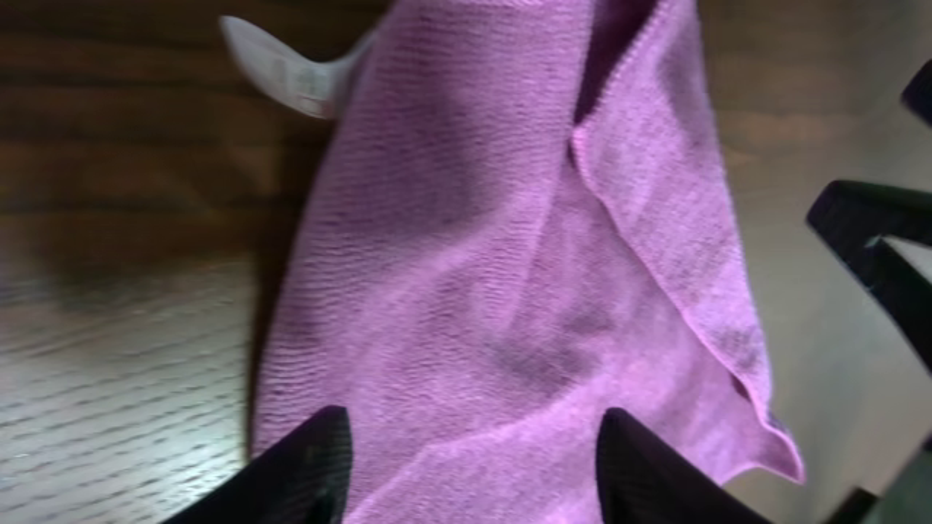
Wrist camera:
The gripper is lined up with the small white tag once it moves 4.0 cm to the left and 6.0 cm up.
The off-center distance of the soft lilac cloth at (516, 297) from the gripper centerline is 1.7 cm to the right.
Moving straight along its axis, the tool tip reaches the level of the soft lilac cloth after 6.9 cm.
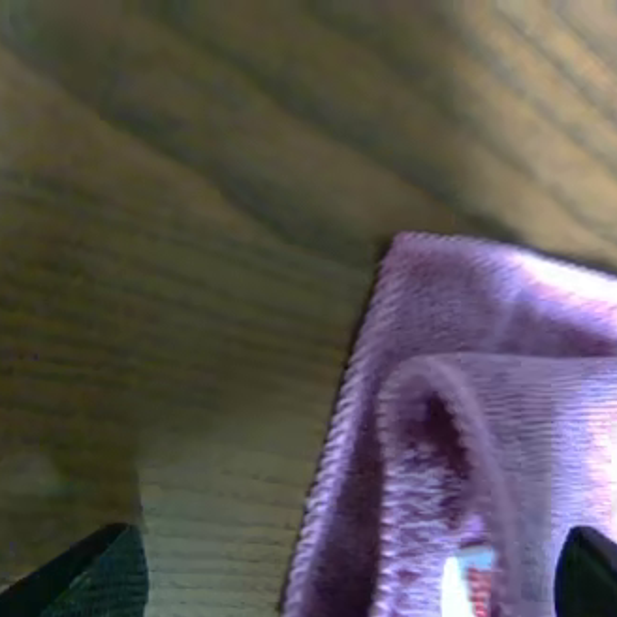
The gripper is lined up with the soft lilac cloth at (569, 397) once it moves 4.8 cm to the right and 0.5 cm up.
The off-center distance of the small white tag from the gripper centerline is 2.4 cm to the right.
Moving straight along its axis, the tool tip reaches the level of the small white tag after 1.3 cm.
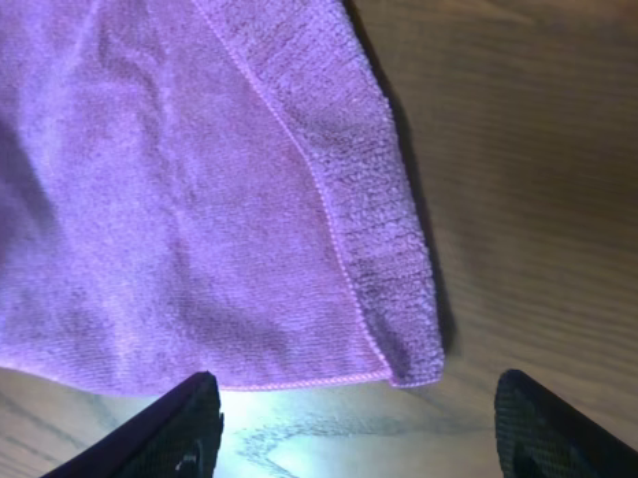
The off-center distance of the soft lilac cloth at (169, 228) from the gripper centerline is 9.2 cm to the left.
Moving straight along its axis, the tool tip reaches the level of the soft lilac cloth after 13.3 cm.
